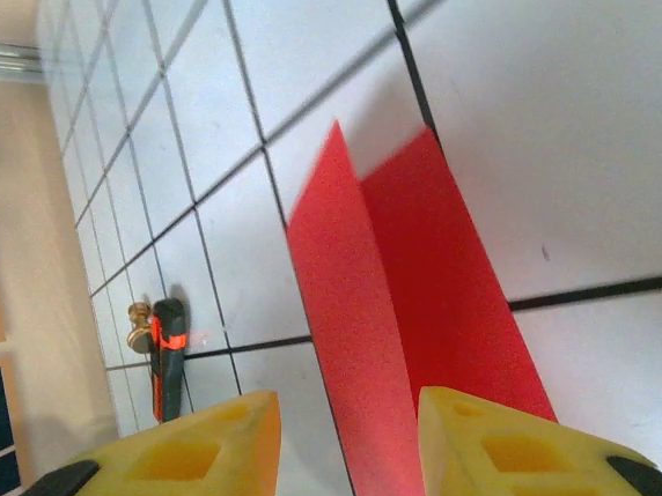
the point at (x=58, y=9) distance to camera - 537 millimetres
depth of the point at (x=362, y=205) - 181 millimetres
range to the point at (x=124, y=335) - 514 millimetres
